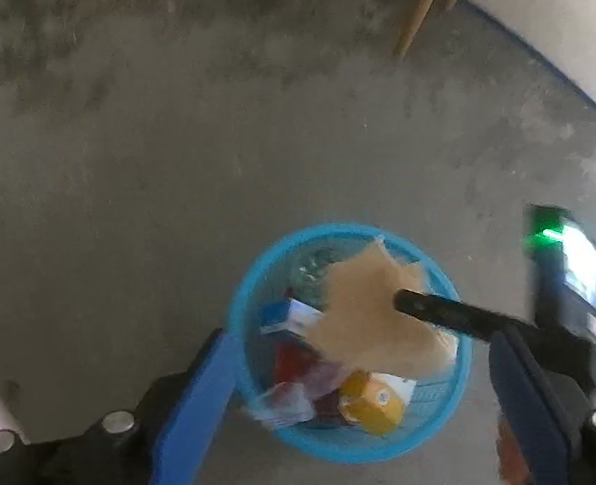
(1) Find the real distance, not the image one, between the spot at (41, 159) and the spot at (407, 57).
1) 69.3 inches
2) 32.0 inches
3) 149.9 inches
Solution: 2) 32.0 inches
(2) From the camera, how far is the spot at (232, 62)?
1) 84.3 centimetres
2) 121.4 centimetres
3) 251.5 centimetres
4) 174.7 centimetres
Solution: 1) 84.3 centimetres
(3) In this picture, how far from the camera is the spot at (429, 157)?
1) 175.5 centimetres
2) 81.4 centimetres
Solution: 2) 81.4 centimetres
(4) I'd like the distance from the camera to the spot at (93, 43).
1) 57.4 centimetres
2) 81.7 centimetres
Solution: 2) 81.7 centimetres
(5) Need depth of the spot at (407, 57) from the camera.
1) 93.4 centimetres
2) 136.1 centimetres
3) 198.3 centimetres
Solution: 1) 93.4 centimetres
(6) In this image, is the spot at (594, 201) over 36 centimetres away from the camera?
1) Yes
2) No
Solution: 1) Yes
